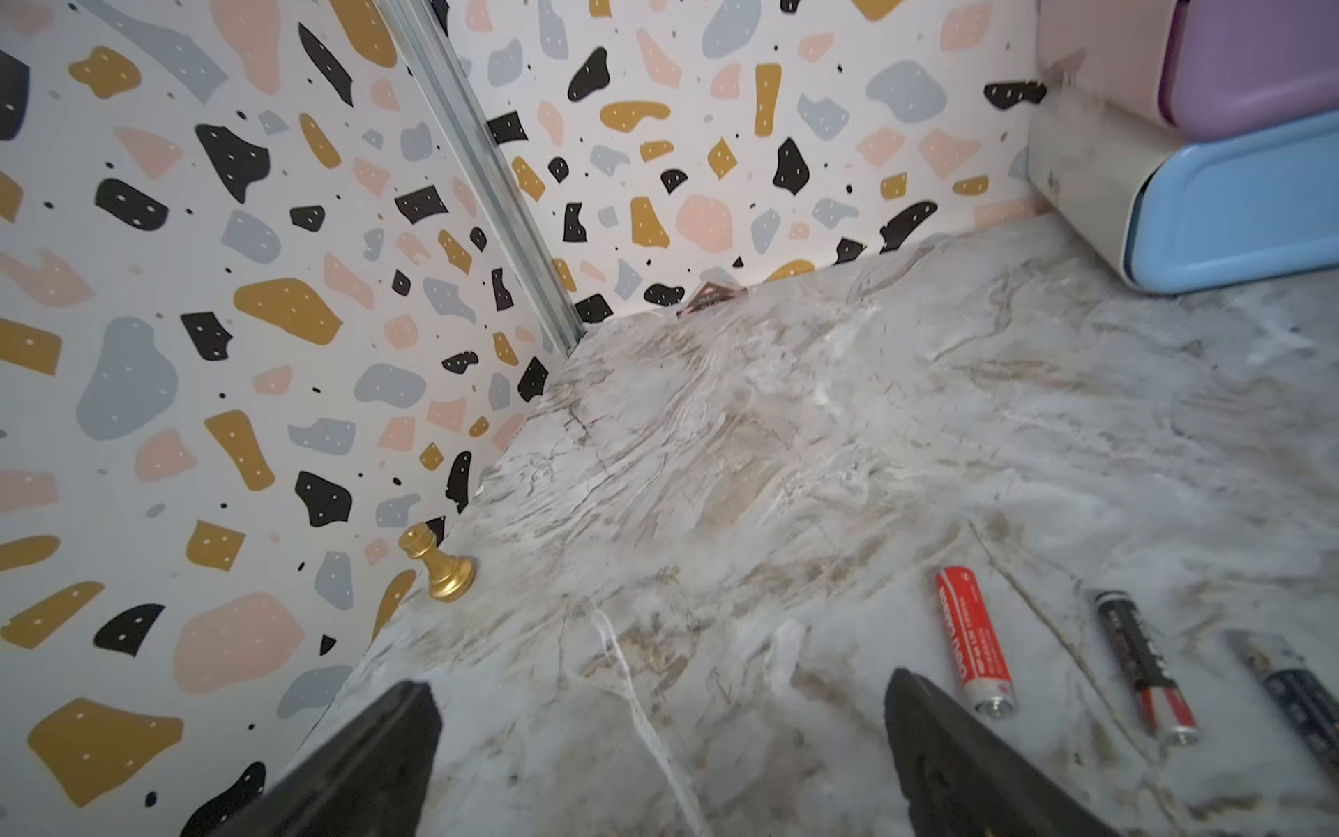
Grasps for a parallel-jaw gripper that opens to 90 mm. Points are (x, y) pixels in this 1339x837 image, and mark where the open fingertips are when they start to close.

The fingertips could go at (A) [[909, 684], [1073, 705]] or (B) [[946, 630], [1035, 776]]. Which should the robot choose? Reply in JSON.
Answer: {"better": "A", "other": "finger_hits_object"}

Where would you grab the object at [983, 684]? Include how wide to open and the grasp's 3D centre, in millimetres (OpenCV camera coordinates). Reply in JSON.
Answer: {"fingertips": [[916, 642], [1031, 642]], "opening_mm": 36, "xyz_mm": [112, 70, 169]}

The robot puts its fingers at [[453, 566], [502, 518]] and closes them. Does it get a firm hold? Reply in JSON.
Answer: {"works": false, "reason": "finger_hits_object"}

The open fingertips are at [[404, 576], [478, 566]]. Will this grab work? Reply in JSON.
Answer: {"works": true}

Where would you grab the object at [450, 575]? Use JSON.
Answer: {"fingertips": [[418, 596], [471, 545]]}

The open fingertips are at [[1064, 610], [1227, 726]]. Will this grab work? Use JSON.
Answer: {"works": false, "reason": "slips"}

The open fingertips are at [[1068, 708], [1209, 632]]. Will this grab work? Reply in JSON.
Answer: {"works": true}

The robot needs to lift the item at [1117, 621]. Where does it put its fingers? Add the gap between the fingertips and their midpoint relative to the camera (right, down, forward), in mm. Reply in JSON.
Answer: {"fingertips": [[1077, 663], [1206, 668]], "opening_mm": 31, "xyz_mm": [152, 68, 148]}

